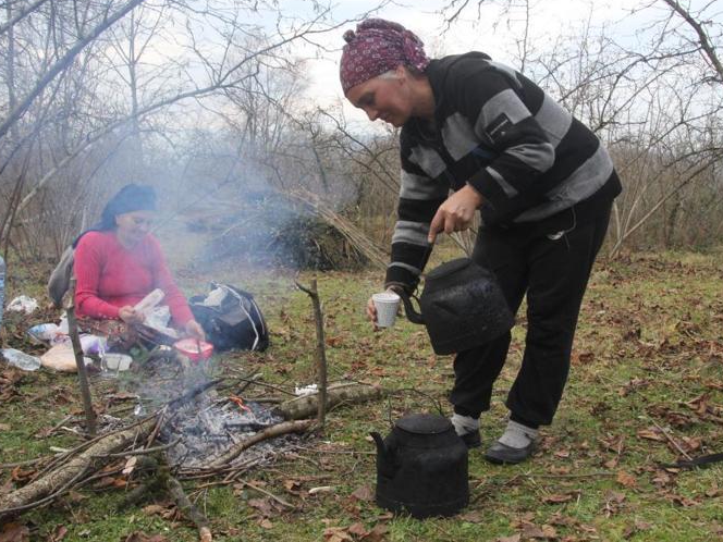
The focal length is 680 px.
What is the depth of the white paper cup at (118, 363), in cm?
421.9
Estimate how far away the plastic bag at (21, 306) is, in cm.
577.7
